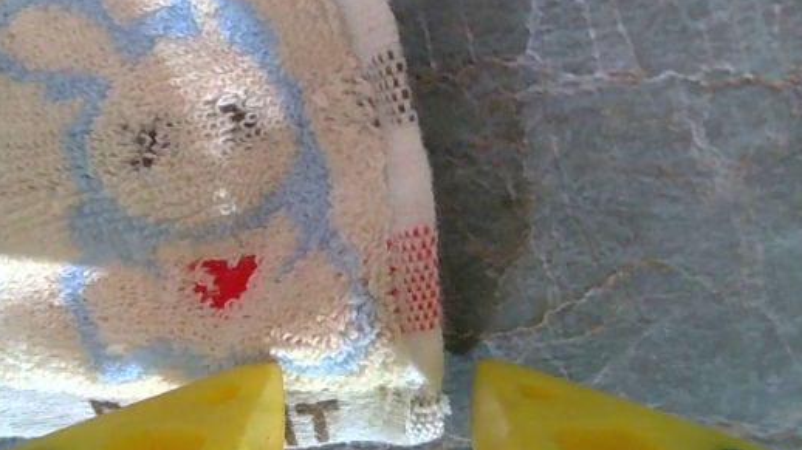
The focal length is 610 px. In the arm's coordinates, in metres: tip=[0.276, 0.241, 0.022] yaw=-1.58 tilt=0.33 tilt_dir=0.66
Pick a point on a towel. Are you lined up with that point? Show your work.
Towel: pixel (154, 175)
Going straight down, the gripper lands at: (377, 389)
Error right in the image ≈ -0.033 m
Error up in the image ≈ 0.033 m
Image right, in the arm's axes = (cos(yaw), sin(yaw)) = (cos(-1.58), sin(-1.58)) = (-0.009, -1.000)
Image up, in the arm's axes = (-sin(yaw), cos(yaw)) = (1.000, -0.009)
Move = error right · image right + error up · image up = -0.033 · (-0.009, -1.000) + 0.033 · (1.000, -0.009) = (0.033, 0.033) m
Target = tip + move = (0.276, 0.241) + (0.033, 0.033) = (0.309, 0.274) m
Length of the move = √(0.033² + 0.033²) = 0.047 m
Lined up (within 0.02 m)? 0.047 ≥ 0.02, so no
